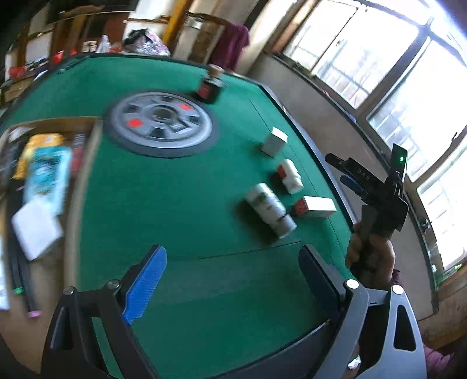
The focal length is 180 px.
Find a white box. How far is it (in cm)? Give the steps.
Pixel: (274, 141)
Endpoints: (266, 138), (282, 148)
Size in the image = √((282 - 266)² + (148 - 138)²) = 19 px
True size ≈ 3.7 cm
Distance = focal length · true size / size in the image = 180 · 3.7 / 19 = 35.1 cm
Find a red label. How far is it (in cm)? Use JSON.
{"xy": [282, 170], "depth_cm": 31.5}
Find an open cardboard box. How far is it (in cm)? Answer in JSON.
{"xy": [85, 181], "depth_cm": 15.7}
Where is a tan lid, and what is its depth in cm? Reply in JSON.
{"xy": [216, 70], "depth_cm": 32.5}
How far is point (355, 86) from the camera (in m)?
1.002
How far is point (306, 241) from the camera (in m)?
0.270
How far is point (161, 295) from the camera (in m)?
0.146
